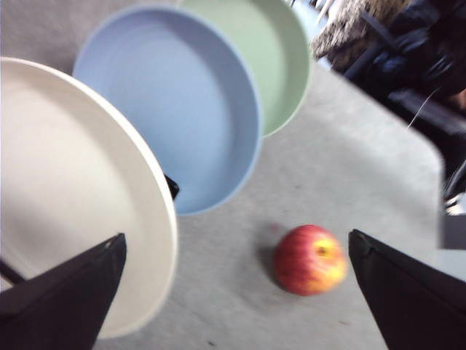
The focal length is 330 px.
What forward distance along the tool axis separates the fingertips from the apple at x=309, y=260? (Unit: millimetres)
177mm.
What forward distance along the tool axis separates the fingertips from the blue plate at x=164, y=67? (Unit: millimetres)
225mm.
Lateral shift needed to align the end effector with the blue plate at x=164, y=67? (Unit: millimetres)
Left by 72mm.
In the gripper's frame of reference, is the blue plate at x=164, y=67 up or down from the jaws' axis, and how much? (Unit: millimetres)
Up by 57mm.
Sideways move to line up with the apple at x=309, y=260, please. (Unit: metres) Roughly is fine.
Right by 0.07m.
